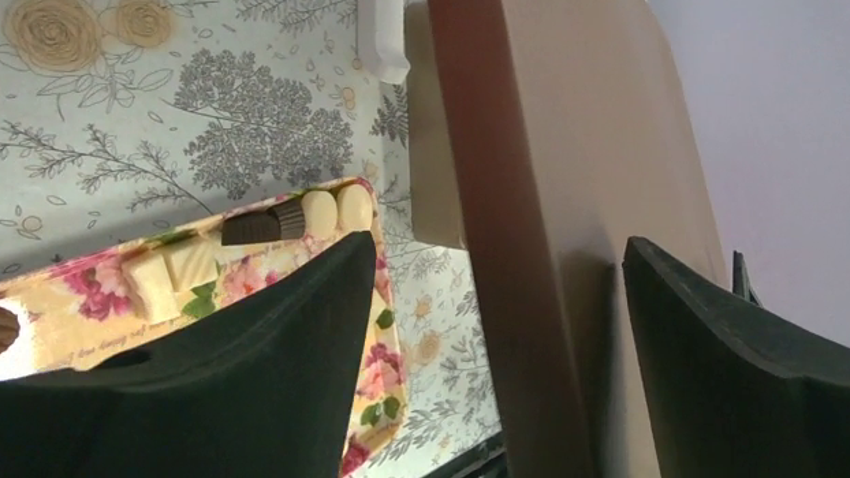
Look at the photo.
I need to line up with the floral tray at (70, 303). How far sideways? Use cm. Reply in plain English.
Maybe 21.6 centimetres to the left.
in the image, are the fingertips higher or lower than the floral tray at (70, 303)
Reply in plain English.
The fingertips are higher in the image.
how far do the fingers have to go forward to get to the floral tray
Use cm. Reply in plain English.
5.1 centimetres from the fingertips.
